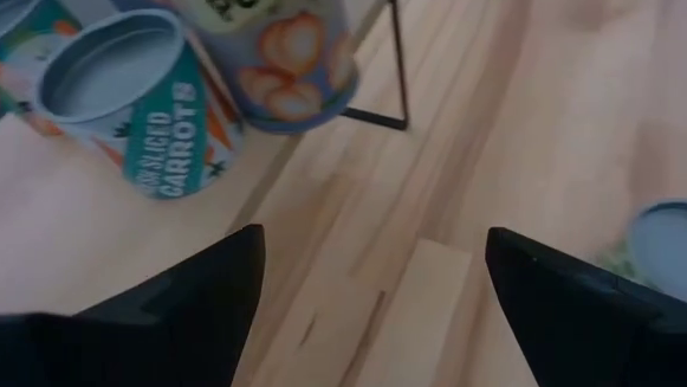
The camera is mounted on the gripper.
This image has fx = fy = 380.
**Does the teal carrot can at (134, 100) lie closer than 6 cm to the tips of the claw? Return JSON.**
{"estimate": false}

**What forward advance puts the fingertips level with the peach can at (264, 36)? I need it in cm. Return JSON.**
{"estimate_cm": 5.5}

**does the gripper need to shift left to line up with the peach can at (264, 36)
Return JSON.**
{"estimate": true}

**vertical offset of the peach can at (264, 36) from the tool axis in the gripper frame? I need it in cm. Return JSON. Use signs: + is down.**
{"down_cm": -5.8}

